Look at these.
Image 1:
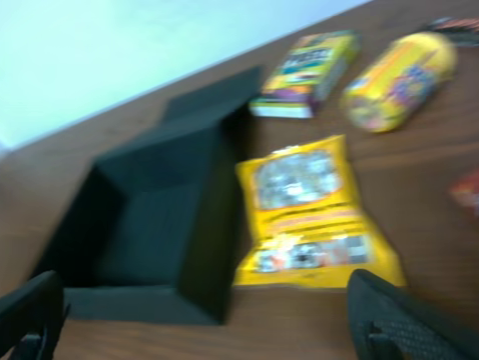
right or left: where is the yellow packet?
right
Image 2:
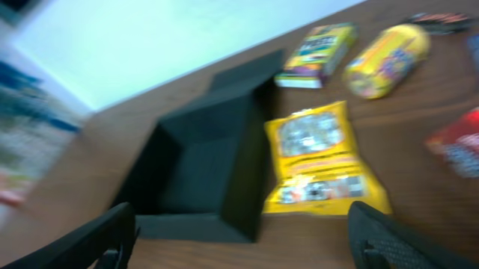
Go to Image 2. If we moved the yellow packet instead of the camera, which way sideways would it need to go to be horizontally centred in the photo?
left
